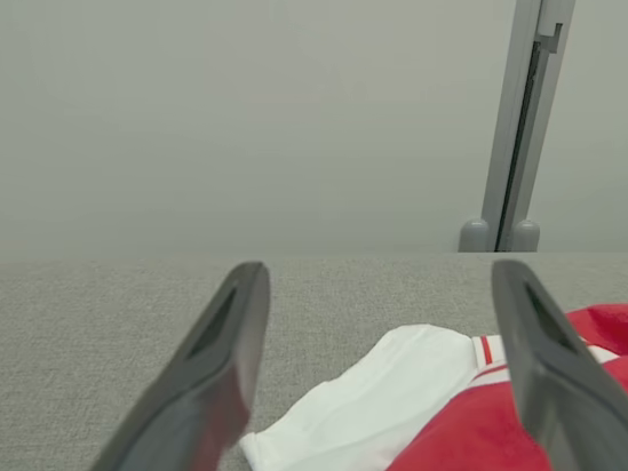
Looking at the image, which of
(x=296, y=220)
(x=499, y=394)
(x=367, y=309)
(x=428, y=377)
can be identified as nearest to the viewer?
(x=499, y=394)

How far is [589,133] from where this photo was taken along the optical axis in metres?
0.707

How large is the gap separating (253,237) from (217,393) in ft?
2.347

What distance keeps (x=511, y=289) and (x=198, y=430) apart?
5.3cm

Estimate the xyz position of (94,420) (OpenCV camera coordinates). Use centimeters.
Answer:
(-10.6, 9.0, 28.8)

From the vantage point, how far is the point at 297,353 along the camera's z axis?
0.327 m

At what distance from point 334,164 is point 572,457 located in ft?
2.239

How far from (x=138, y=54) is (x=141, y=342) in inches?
17.42

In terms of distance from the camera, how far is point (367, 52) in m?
0.668

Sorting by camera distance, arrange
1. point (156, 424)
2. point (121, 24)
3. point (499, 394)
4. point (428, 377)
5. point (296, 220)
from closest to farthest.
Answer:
point (156, 424) → point (499, 394) → point (428, 377) → point (121, 24) → point (296, 220)

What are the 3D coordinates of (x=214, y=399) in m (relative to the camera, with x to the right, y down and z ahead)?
(-0.013, 0.022, 0.078)

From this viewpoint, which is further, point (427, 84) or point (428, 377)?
point (427, 84)

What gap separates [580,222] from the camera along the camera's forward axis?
77.4 centimetres

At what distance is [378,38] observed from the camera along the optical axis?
66.0 cm

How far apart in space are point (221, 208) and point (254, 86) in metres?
0.172

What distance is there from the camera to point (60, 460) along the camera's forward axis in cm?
26.8

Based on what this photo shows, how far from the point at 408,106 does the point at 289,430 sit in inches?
20.40

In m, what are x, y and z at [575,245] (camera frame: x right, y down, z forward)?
(0.390, 0.015, 0.791)

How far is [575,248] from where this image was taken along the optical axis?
2.607 ft

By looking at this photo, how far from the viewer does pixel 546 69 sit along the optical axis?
0.671m

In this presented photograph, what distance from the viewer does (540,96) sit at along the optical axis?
2.258ft

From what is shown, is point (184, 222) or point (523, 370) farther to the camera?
point (184, 222)

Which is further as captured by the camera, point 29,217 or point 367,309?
point 29,217
